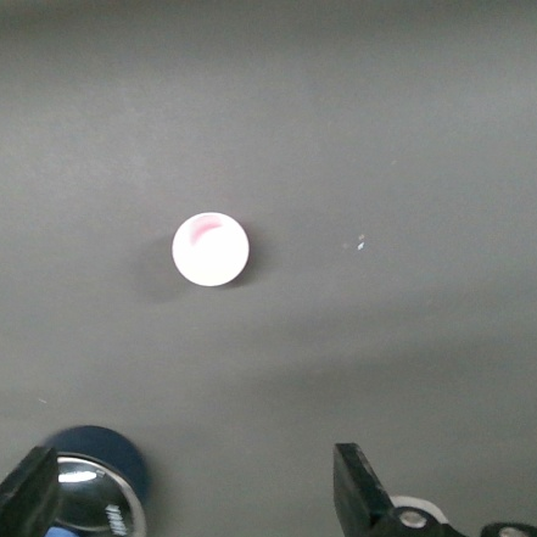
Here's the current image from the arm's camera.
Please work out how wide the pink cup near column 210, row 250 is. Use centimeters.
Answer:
8.1 centimeters
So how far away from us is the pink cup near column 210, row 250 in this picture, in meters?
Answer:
0.528 meters
